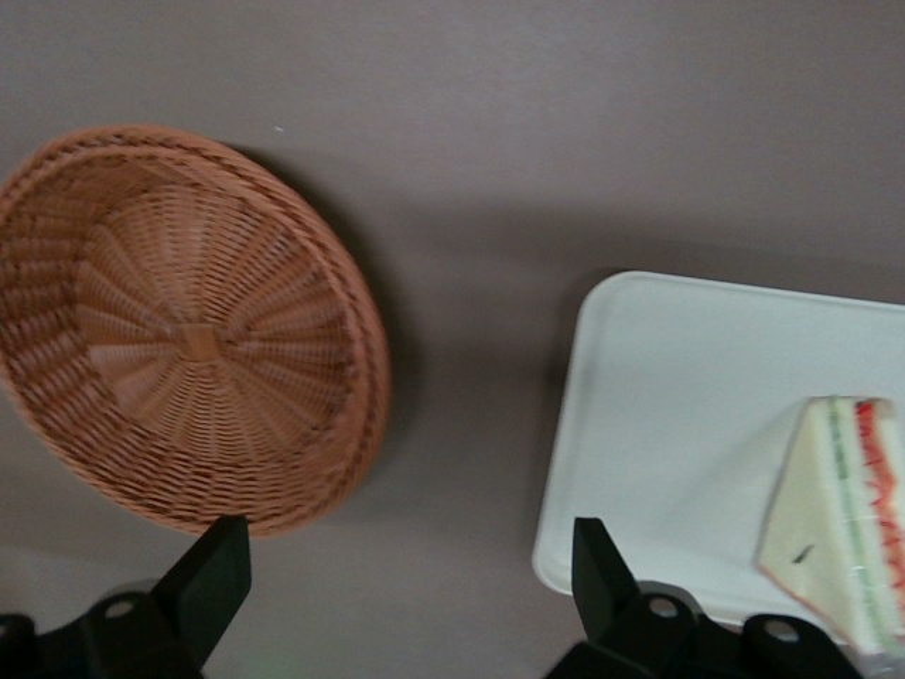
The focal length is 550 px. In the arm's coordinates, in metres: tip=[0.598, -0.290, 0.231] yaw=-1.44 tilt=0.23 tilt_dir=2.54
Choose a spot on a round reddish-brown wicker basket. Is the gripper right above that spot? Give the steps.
Round reddish-brown wicker basket: pixel (184, 327)
Spot straight below the gripper: (488, 313)
Error right in the image ≈ -0.227 m
Error up in the image ≈ -0.017 m
Image right, in the arm's axes = (cos(yaw), sin(yaw)) = (cos(-1.44), sin(-1.44)) = (0.130, -0.991)
Image up, in the arm's axes = (-sin(yaw), cos(yaw)) = (0.991, 0.130)
Move = error right · image right + error up · image up = -0.227 · (0.130, -0.991) + (-0.017) · (0.991, 0.130) = (-0.046, 0.223) m
Target = tip + move = (0.598, -0.290) + (-0.046, 0.223) = (0.552, -0.067) m
Distance to move = √((-0.046)² + 0.223²) = 0.228 m
Lined up (within 0.02 m)? 0.228 ≥ 0.02, so no
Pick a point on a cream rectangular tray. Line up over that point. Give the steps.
Cream rectangular tray: pixel (666, 410)
Spot straight below the gripper: (488, 313)
Error right in the image ≈ 0.126 m
Error up in the image ≈ -0.066 m
Image right, in the arm's axes = (cos(yaw), sin(yaw)) = (cos(-1.44), sin(-1.44)) = (0.130, -0.991)
Image up, in the arm's axes = (-sin(yaw), cos(yaw)) = (0.991, 0.130)
Move = error right · image right + error up · image up = 0.126 · (0.130, -0.991) + (-0.066) · (0.991, 0.130) = (-0.049, -0.133) m
Target = tip + move = (0.598, -0.290) + (-0.049, -0.133) = (0.549, -0.423) m
Distance to move = √((-0.049)² + (-0.133)²) = 0.142 m
Already lined up (within 0.02 m)? 0.142 ≥ 0.02, so no
